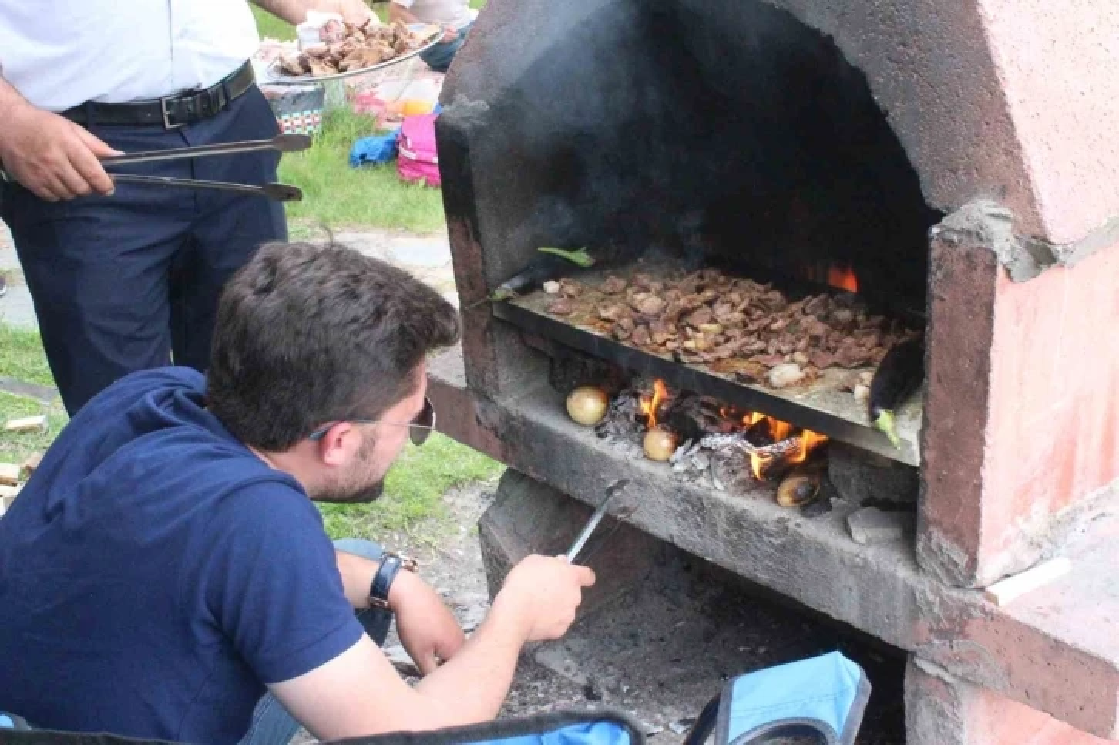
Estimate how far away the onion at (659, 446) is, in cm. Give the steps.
Endpoints: (659, 426), (659, 461)
Actual span ≈ 7.4 cm
Span in pixels = 461 - 426 = 35 px
Focal length ≈ 1340 px
Distance = focal length * actual span / span in pixels = 1340 * 7.4 / 35 = 283.3 cm
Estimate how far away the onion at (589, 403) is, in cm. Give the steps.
Endpoints: (565, 404), (608, 404)
Actual span ≈ 9.6 cm
Span in pixels = 608 - 565 = 43 px
Distance = focal length * actual span / span in pixels = 1340 * 9.6 / 43 = 299.2 cm
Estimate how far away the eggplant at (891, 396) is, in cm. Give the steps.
Endpoints: (918, 333), (881, 432)
Actual span ≈ 19.1 cm
Span in pixels = sqrt((918 - 881)^2 + (432 - 333)^2) = 106 px
Distance = focal length * actual span / span in pixels = 1340 * 19.1 / 106 = 241.5 cm
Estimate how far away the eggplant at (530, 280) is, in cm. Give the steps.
Endpoints: (467, 306), (594, 256)
Actual span ≈ 31.1 cm
Span in pixels = sqrt((594 - 467)^2 + (306 - 256)^2) = 136 px
Distance = focal length * actual span / span in pixels = 1340 * 31.1 / 136 = 306.4 cm
